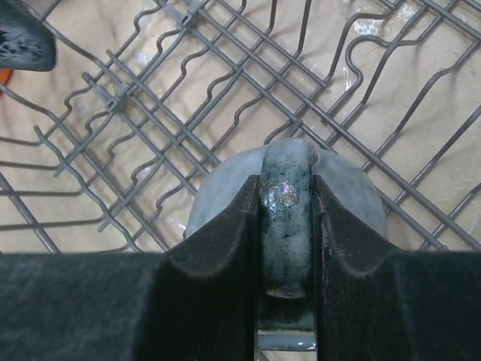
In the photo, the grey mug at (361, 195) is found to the right of the gripper.
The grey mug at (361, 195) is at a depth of 16.6 cm.
